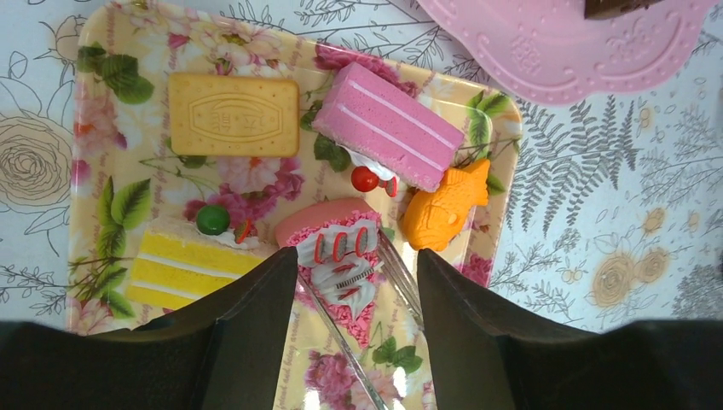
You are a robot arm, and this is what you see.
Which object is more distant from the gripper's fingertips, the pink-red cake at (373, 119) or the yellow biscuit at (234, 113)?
the yellow biscuit
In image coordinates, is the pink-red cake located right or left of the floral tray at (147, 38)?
right
